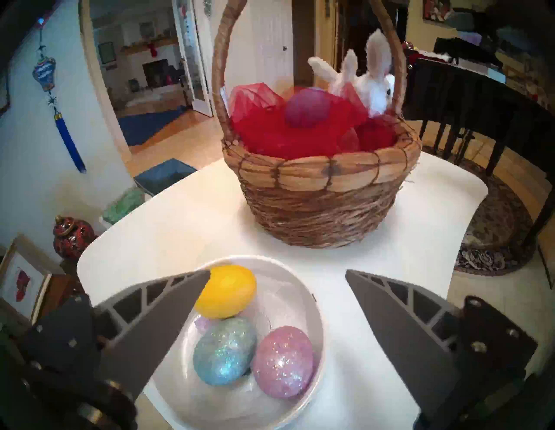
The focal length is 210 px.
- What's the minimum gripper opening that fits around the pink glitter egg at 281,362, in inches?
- approximately 1.6 in
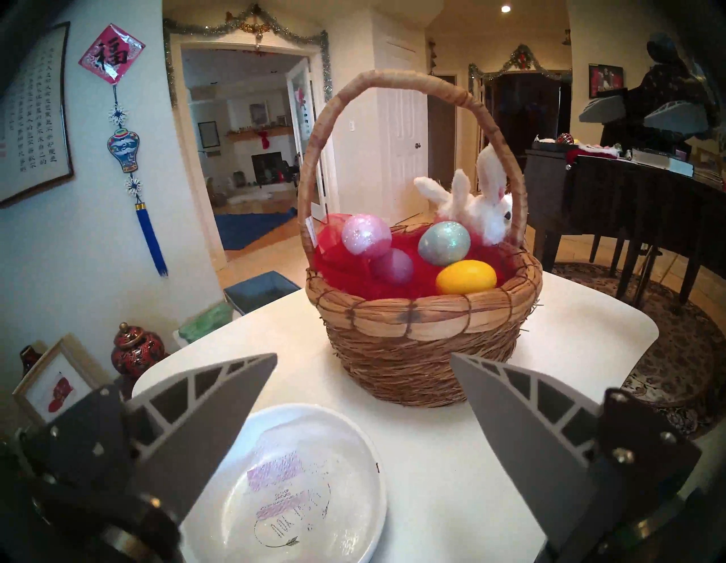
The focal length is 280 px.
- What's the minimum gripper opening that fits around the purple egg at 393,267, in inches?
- approximately 1.4 in
